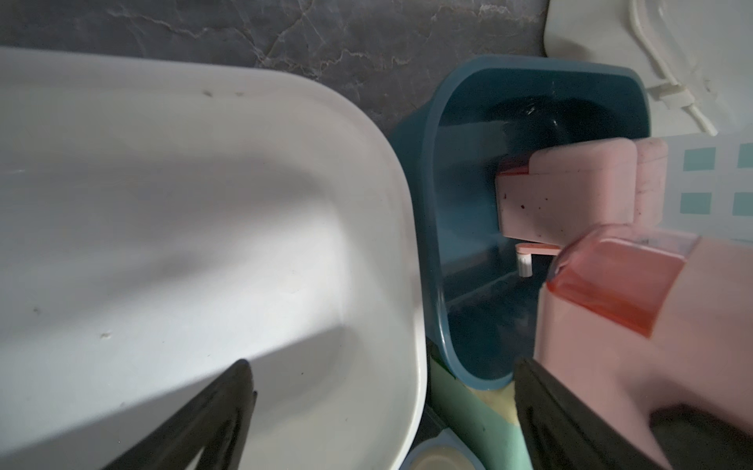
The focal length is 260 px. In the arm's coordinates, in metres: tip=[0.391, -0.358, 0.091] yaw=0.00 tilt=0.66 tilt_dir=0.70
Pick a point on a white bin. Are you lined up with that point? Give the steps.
White bin: pixel (208, 237)
Spot straight below the gripper: (318, 311)
Offset right in the picture ≈ -0.054 m
Offset up in the picture ≈ 0.044 m
Picture right, in the arm's axes = (cos(yaw), sin(yaw)) = (cos(0.00), sin(0.00)) = (1.000, 0.000)
Picture up, in the arm's axes = (-sin(yaw), cos(yaw)) = (0.000, 1.000)
Move = offset right × picture right + offset up × picture up = -0.054 × (1.000, 0.000) + 0.044 × (0.000, 1.000) = (-0.054, 0.044) m
New position = tip + move = (0.391, -0.358) + (-0.054, 0.044) = (0.337, -0.314) m
Distance to move = √((-0.054)² + 0.044²) = 0.070 m
Lined up (within 0.02 m)? 0.070 ≥ 0.02, so no
